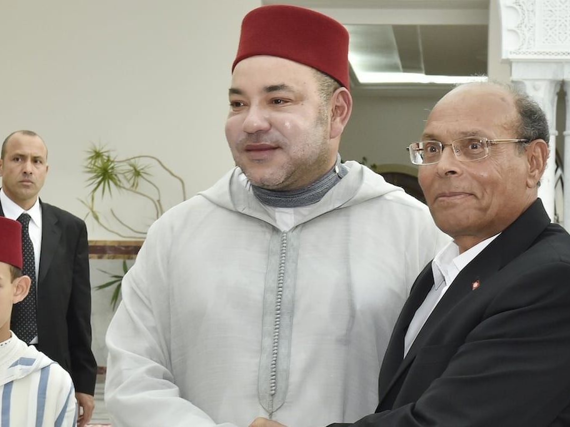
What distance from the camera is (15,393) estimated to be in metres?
2.31

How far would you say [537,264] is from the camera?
4.79 ft

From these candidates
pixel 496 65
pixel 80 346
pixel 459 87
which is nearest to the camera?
pixel 459 87

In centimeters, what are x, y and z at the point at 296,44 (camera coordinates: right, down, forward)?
(2, -33, 181)

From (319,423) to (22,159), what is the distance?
2837 mm

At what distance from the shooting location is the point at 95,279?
799 centimetres

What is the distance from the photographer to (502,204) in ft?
5.29

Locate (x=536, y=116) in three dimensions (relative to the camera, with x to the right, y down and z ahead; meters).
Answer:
(0.44, -0.17, 1.66)

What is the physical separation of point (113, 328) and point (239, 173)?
1.38ft

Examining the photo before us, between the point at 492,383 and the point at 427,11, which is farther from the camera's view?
the point at 427,11

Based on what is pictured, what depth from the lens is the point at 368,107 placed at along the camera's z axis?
14.8 m

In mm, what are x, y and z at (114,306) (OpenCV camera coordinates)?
(-1452, 797, 7918)

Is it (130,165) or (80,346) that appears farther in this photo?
(130,165)

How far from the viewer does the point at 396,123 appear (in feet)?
48.2

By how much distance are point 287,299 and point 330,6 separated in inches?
246

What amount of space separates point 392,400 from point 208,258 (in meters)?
0.49

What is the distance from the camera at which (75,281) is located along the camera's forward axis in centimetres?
415

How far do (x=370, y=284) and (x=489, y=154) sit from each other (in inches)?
14.7

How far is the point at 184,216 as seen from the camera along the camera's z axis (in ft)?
6.44

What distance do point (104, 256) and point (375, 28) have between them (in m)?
4.01

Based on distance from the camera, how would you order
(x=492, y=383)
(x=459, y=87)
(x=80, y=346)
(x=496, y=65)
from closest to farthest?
(x=492, y=383) → (x=459, y=87) → (x=80, y=346) → (x=496, y=65)

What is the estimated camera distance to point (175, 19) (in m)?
8.05
